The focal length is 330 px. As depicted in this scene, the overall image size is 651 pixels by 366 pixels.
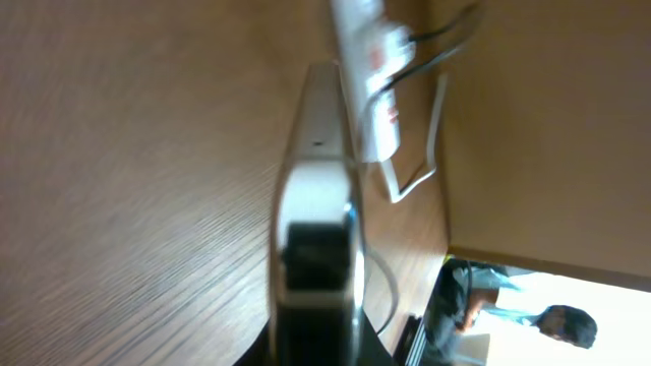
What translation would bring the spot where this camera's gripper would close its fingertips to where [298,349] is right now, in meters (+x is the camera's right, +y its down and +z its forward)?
(-0.004, -0.005, -0.038)

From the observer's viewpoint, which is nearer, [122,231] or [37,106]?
[37,106]

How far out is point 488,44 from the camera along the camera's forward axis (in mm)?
645

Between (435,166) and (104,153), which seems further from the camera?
(435,166)

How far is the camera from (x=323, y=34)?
0.337 m

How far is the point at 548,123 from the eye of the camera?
2.105 ft

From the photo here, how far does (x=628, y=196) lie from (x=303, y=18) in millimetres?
698

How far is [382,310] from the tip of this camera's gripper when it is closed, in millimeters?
422

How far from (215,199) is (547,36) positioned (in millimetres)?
659

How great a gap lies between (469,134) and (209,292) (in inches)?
26.64

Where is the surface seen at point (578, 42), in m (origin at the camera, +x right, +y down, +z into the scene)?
(0.438, -0.247, 0.568)

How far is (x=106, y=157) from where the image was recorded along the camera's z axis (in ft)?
0.547

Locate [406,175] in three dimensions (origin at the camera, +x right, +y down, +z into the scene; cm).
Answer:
(13.3, -1.5, 55.0)

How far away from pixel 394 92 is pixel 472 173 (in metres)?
0.374

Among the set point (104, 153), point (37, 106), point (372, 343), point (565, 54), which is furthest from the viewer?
point (565, 54)

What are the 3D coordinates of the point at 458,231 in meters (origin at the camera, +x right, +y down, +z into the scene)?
(0.337, 0.120, 0.842)

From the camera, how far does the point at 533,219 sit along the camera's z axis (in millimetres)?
733

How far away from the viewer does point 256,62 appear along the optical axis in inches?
10.11

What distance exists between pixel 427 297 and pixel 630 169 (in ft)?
1.460

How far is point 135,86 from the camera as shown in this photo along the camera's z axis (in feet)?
0.588

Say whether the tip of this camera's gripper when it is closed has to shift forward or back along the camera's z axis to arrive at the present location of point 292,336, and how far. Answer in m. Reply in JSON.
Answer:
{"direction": "back", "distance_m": 0.038}

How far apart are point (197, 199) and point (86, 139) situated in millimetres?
70

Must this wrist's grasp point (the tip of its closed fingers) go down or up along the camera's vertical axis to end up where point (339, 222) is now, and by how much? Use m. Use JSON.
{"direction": "up", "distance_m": 0.027}

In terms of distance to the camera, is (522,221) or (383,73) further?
(522,221)

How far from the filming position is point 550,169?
0.673 m

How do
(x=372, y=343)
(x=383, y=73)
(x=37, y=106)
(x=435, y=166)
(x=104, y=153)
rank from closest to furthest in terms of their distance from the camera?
(x=372, y=343)
(x=37, y=106)
(x=104, y=153)
(x=383, y=73)
(x=435, y=166)

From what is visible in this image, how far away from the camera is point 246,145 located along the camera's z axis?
0.813ft
